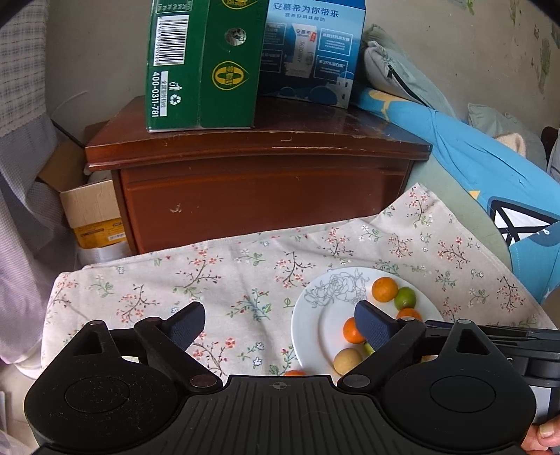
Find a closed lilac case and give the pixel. I don't see the closed lilac case anywhere in the frame.
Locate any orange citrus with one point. x=383, y=289
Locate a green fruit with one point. x=405, y=297
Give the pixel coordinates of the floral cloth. x=217, y=277
